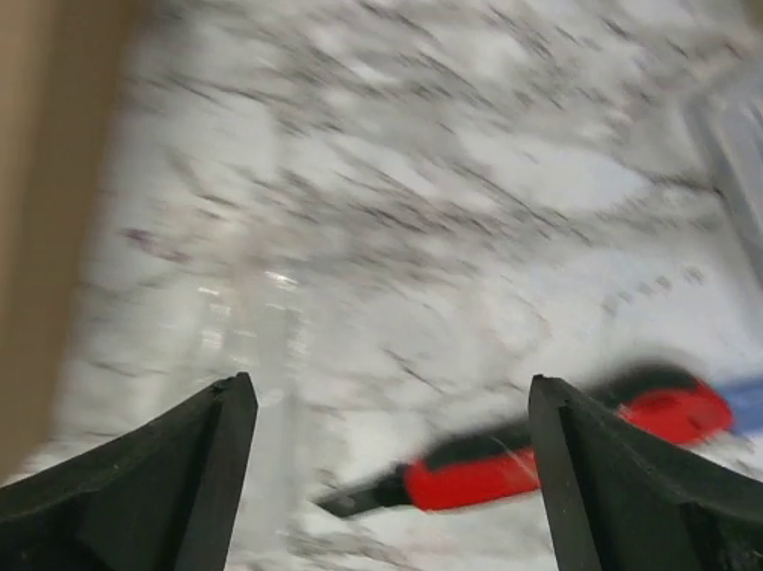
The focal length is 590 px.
Suppose the arm on whichever side of the frame is closer handles the box at pixel (30, 23). Is that the left-side arm?
[1] yes
[2] no
1
Of the two sideways gaps around the box at pixel (30, 23), is the gap to the left border the smaller one?
[1] yes
[2] no
1
